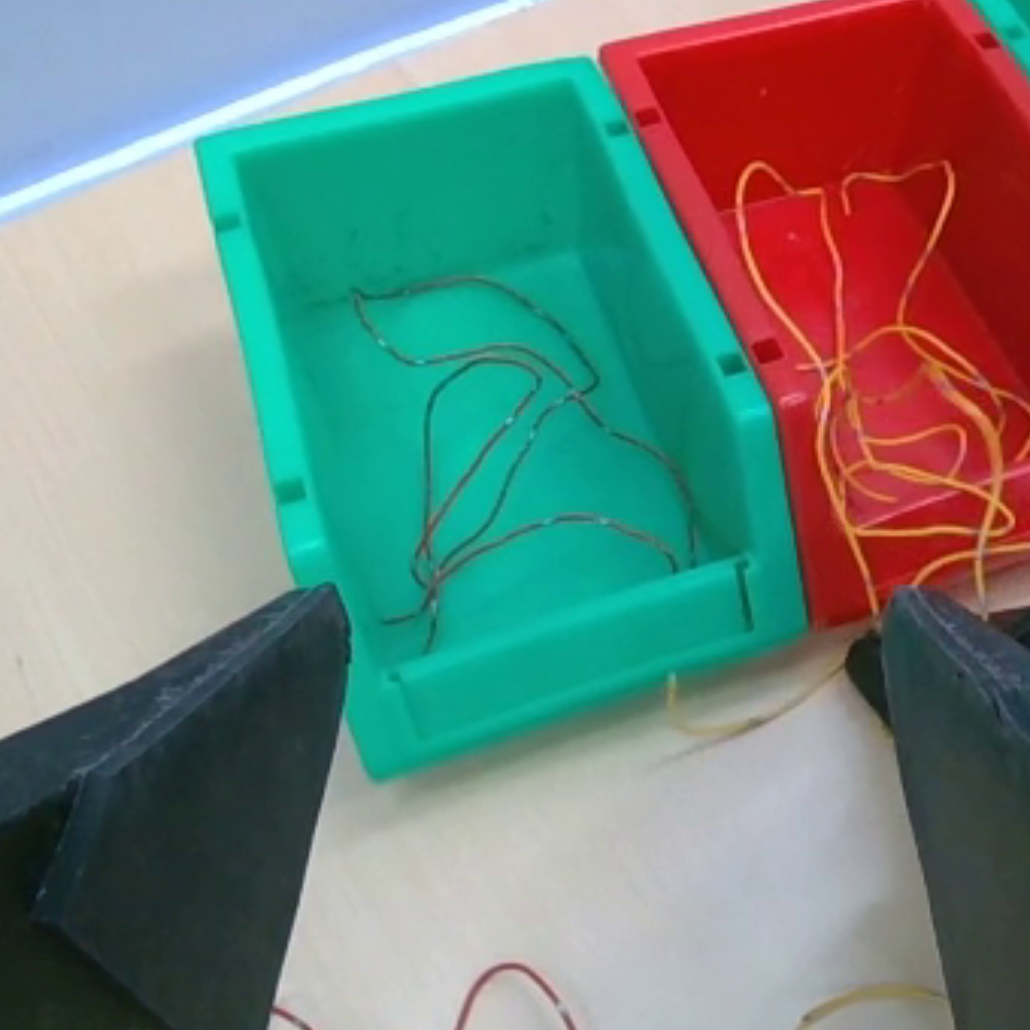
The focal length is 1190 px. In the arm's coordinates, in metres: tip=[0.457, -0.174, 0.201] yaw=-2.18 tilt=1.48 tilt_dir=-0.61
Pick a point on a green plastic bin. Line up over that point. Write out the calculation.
Green plastic bin: pixel (507, 177)
Going straight down, the gripper lands at: (633, 947)
Gap right in the picture ≈ -0.040 m
Gap up in the picture ≈ 0.212 m
Picture right, in the arm's axes = (cos(yaw), sin(yaw)) = (cos(-2.18), sin(-2.18)) = (-0.572, -0.820)
Picture up, in the arm's axes = (-sin(yaw), cos(yaw)) = (0.820, -0.572)
Move = gap right × picture right + gap up × picture up = -0.040 × (-0.572, -0.820) + 0.212 × (0.820, -0.572) = (0.197, -0.088) m
Goal = tip + move = (0.457, -0.174) + (0.197, -0.088) = (0.654, -0.262) m
Length of the move = √(0.197² + (-0.088)²) = 0.216 m
Lined up to begin with (within 0.02 m)? 0.216 ≥ 0.02, so no
